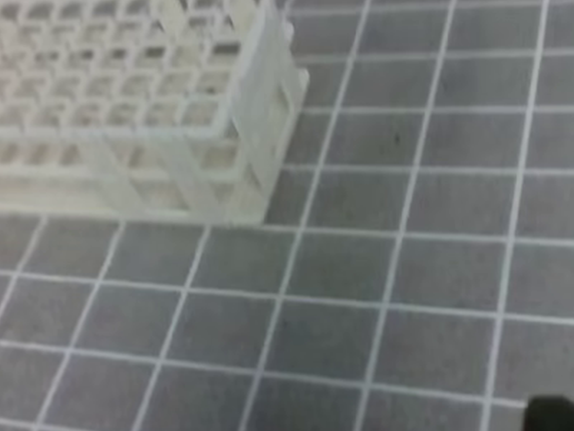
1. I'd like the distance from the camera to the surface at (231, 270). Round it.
The camera is 40 centimetres from the surface at (231, 270).
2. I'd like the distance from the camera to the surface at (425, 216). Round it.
The camera is 40 centimetres from the surface at (425, 216).
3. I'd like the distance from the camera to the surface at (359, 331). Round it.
The camera is 37 centimetres from the surface at (359, 331).
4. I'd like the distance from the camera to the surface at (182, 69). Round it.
The camera is 40 centimetres from the surface at (182, 69).
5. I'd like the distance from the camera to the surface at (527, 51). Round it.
The camera is 45 centimetres from the surface at (527, 51).
